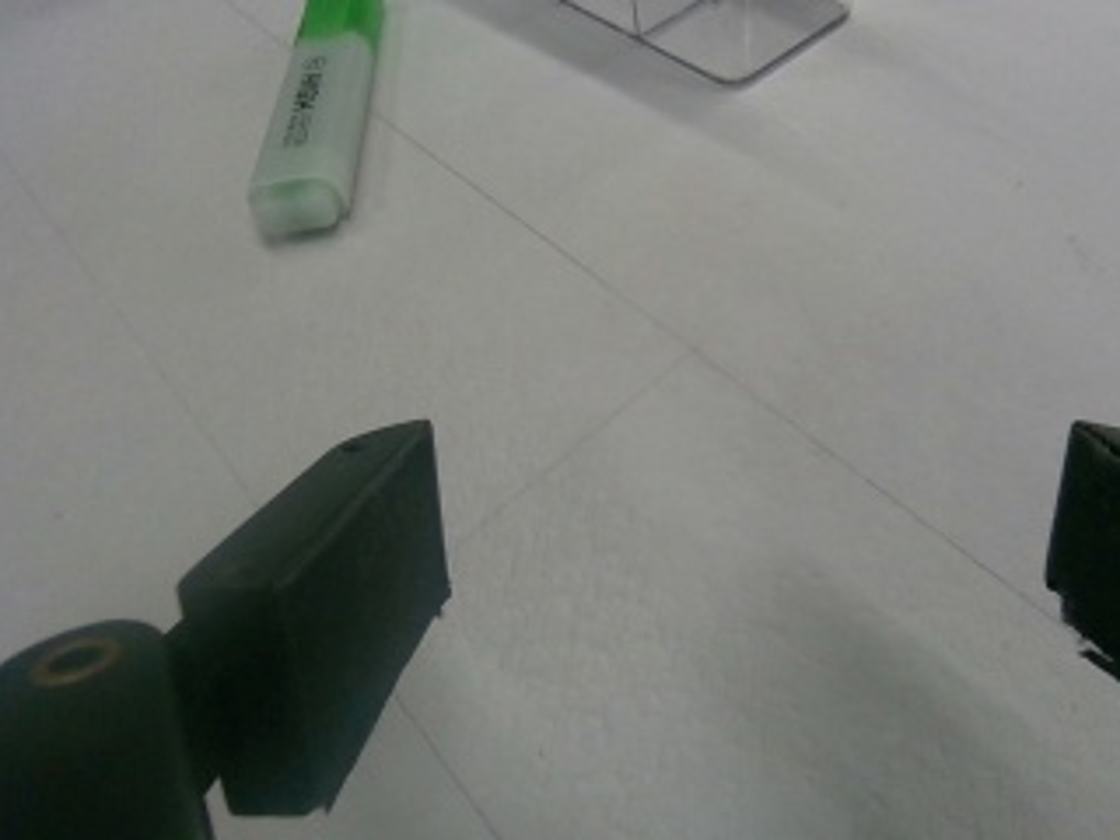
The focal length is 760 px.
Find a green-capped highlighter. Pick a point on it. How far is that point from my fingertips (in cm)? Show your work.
Where the fingertips would meet: pixel (737, 477), depth ≈ 11.2 cm
Green-capped highlighter: pixel (299, 197), depth ≈ 19.7 cm
Forward = object depth - fingertip depth = 19.7 - 11.2 = 8.5 cm
Right of the fingertips ≈ -10.7 cm
Down from the fingertips ≈ -6.7 cm
Distance = sqrt(forward^2 + right^2 + down^2) = sqrt(8.5^2 + (-10.7)^2 + (-6.7)^2) = 15.2 cm
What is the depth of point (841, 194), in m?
0.201
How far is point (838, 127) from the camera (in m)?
0.216
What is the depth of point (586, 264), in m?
0.193
